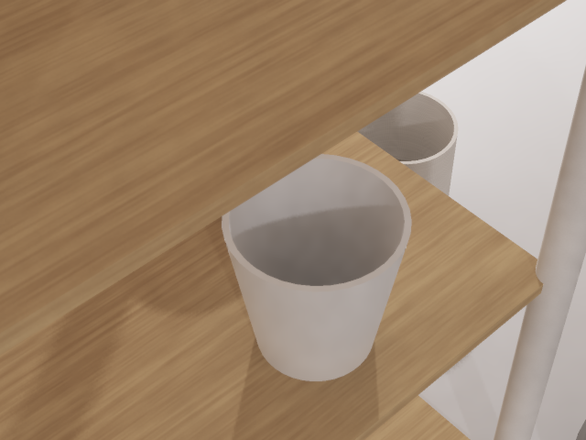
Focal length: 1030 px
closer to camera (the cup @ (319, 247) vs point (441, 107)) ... cup @ (319, 247)
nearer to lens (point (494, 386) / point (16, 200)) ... point (16, 200)
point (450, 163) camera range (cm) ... 78.2
